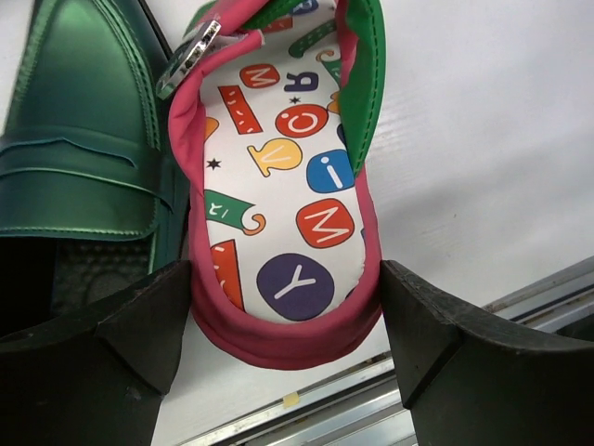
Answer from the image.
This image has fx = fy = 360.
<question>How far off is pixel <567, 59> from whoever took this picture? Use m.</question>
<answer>~0.307 meters</answer>
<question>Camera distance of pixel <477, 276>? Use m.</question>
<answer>~0.294 meters</answer>
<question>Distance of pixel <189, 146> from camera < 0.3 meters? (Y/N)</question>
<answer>Y</answer>
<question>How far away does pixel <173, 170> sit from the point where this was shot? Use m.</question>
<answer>~0.215 meters</answer>
